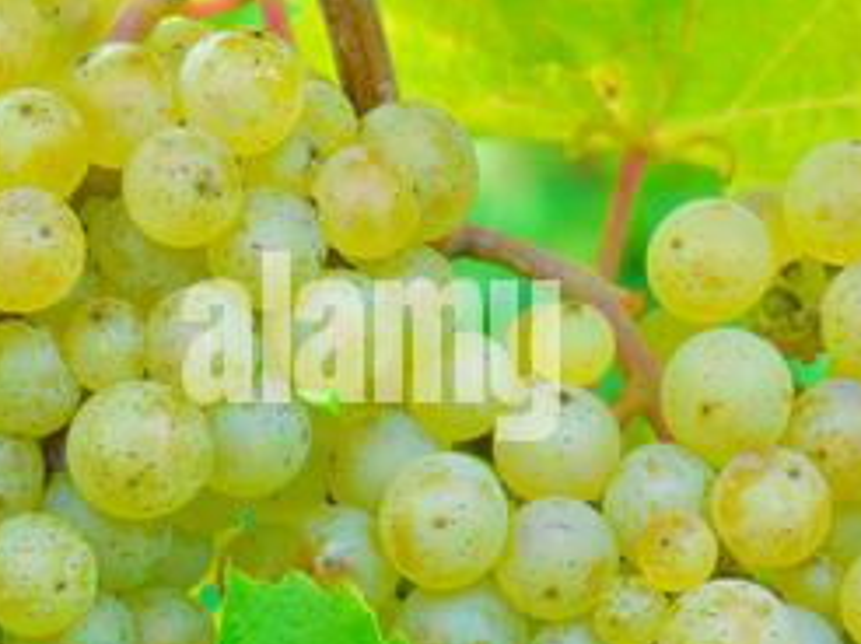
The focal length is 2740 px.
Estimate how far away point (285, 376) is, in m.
0.27
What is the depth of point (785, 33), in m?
0.33
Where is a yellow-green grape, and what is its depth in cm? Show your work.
Pixel: (138, 449)
Edge pixels: (68, 453), (215, 453)
Size in the image = 215 - 68 = 147 px
Actual size ≈ 1.4 cm
Depth = focal length * actual size / size in the image = 2740 * 1.4 / 147 = 26.1 cm
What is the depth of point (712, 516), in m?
0.28
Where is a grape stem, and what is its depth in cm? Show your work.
Pixel: (589, 295)
Edge pixels: (463, 225), (670, 432)
Size in the image = sqrt((670 - 463)^2 + (432 - 225)^2) = 293 px
Actual size ≈ 3.1 cm
Depth = focal length * actual size / size in the image = 2740 * 3.1 / 293 = 29.0 cm
